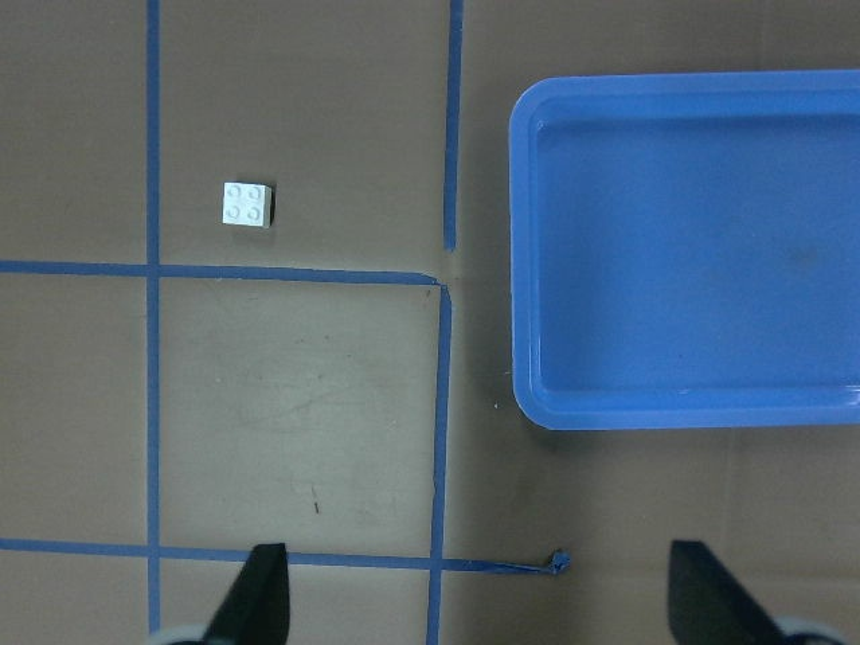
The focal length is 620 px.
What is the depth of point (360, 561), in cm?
52.7
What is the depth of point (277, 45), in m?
0.493
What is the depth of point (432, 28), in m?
0.489
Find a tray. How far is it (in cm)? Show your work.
Location: (530, 269)
Endpoints: (683, 74), (689, 427)
Size in the image = sqrt((689 - 683)^2 + (427 - 74)^2) = 353 px
Real size: about 26.4 cm
Distance from the camera = focal length * real size / size in the image = 620 * 26.4 / 353 = 46.4 cm
